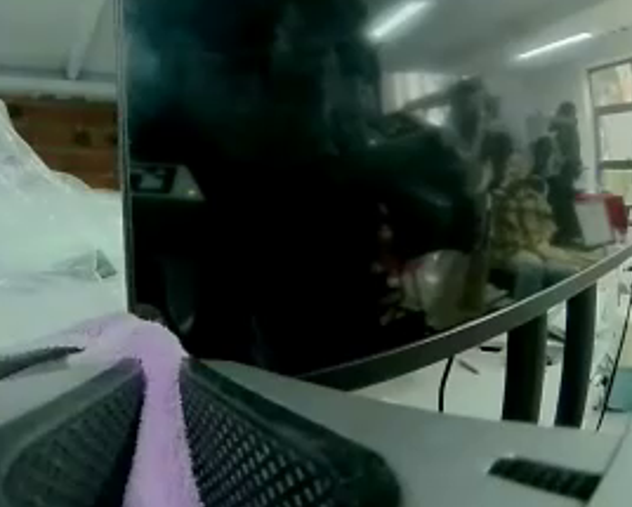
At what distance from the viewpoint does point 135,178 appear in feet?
0.346

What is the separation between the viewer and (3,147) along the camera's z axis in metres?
0.202

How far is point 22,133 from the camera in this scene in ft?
1.934

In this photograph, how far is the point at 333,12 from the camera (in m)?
0.132
